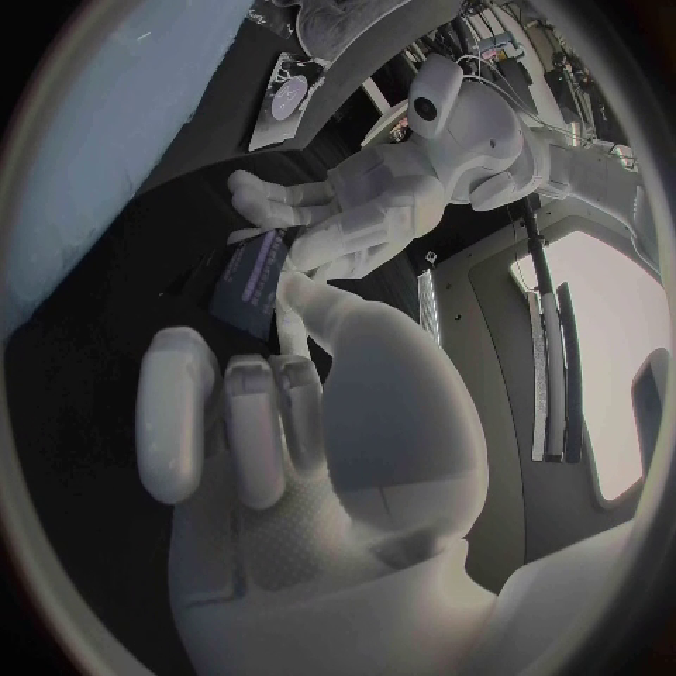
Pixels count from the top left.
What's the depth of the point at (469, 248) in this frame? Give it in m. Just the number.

2.21

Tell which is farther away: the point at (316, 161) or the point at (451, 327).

point at (451, 327)

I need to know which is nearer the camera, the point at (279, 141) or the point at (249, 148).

point at (249, 148)

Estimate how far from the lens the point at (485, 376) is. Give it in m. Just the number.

1.26

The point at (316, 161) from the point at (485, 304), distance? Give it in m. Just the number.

1.95

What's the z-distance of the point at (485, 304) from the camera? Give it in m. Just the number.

1.60

